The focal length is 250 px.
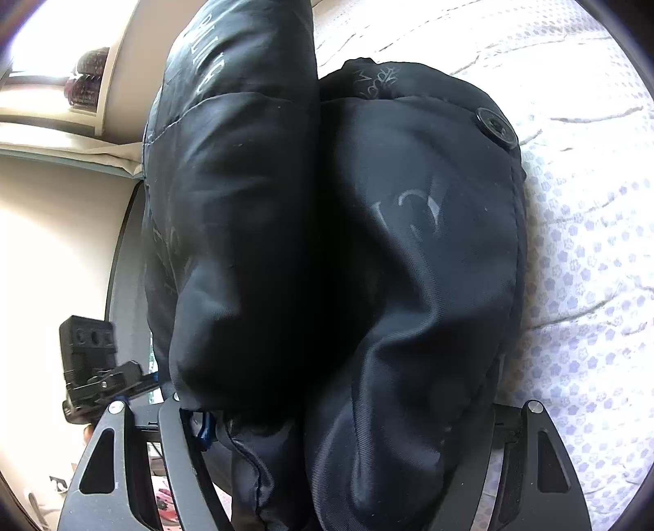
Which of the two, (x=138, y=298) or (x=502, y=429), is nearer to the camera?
(x=502, y=429)

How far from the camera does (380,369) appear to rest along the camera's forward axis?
0.05 meters

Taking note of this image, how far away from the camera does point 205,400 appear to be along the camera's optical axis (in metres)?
0.06

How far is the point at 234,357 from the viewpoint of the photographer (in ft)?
0.20

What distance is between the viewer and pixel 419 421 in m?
0.05

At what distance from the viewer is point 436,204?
0.177ft

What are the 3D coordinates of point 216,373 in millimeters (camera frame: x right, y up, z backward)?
(-30, -26, -62)

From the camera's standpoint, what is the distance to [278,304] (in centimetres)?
6.6

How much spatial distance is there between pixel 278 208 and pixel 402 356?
4.6 centimetres

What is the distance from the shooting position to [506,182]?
5.7 cm

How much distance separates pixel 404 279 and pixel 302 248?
0.092 feet

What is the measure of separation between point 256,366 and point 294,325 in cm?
1.6

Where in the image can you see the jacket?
(327, 266)

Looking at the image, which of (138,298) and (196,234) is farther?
(138,298)

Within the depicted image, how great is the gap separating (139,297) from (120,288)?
0.11 meters

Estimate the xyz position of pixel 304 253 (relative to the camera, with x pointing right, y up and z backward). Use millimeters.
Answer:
(-5, 7, -68)

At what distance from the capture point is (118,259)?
88.3cm

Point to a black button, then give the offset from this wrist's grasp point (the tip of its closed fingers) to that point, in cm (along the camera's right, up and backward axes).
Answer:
[496, 126], offset (5.8, 8.8, 7.0)
